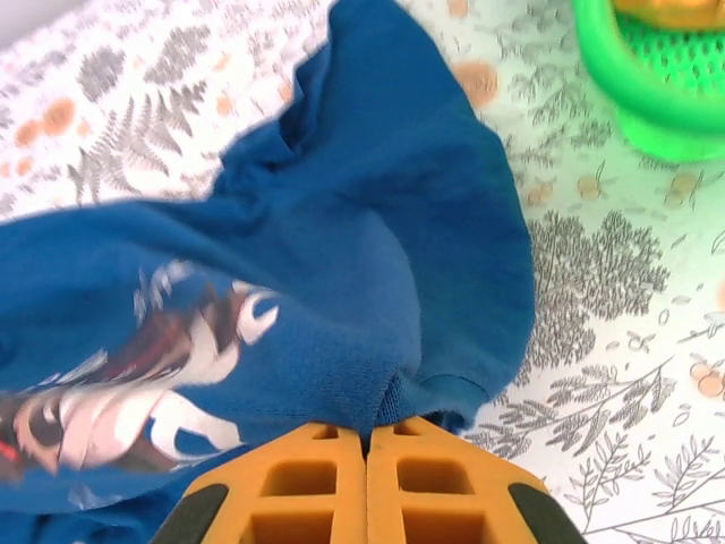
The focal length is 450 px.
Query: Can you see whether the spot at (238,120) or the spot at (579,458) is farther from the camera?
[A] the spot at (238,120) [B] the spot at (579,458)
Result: [A] the spot at (238,120)
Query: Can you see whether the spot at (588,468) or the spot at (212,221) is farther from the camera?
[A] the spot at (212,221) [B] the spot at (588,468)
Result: [A] the spot at (212,221)
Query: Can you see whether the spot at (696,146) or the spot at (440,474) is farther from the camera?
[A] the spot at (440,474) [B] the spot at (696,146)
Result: [B] the spot at (696,146)
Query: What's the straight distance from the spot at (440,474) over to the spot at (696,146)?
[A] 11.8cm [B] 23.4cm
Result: [B] 23.4cm
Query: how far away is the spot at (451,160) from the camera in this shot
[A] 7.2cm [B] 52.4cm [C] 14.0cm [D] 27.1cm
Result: [D] 27.1cm
